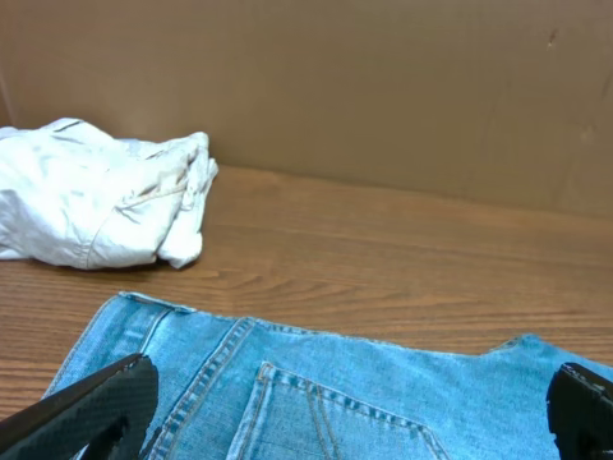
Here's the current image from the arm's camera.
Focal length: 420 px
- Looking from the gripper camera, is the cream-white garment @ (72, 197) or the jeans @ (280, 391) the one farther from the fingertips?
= cream-white garment
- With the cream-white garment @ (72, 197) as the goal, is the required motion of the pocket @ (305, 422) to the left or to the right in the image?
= left
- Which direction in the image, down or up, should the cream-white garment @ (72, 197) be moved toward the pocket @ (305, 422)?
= down
